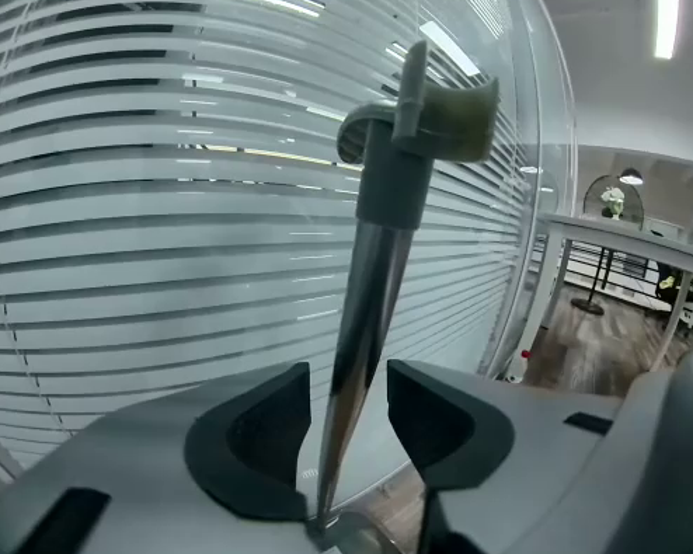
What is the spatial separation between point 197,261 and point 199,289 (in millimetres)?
19

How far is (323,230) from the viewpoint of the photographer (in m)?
0.160

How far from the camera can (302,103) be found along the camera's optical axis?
0.386 feet

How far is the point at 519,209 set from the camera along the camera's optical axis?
0.410 meters

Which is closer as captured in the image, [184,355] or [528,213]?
[184,355]

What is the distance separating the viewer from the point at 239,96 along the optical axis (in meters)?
0.097

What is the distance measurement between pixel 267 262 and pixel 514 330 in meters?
0.786

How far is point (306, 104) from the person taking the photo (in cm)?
11.9

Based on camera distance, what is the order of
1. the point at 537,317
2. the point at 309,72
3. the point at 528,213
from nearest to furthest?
the point at 309,72, the point at 528,213, the point at 537,317

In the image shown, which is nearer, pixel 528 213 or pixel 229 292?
pixel 229 292

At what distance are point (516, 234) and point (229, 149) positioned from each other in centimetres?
59.4

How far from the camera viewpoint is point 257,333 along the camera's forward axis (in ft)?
0.505

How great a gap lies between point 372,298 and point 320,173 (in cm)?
11.0

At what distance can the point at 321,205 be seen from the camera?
0.501 feet

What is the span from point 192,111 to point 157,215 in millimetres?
65

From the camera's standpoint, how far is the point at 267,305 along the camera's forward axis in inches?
6.00

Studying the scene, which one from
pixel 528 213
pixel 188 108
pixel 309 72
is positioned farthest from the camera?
pixel 528 213

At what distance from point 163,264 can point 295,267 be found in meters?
0.089

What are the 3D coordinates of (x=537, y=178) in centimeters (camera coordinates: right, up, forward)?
(53.2, 26.3, 42.4)

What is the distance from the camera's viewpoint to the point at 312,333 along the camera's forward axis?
0.595ft

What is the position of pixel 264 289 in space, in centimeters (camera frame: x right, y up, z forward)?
(-5.9, -1.0, 14.8)

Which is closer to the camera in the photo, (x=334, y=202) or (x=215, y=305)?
(x=215, y=305)

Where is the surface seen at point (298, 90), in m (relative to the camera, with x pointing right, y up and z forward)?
(-0.035, 0.128, 0.113)
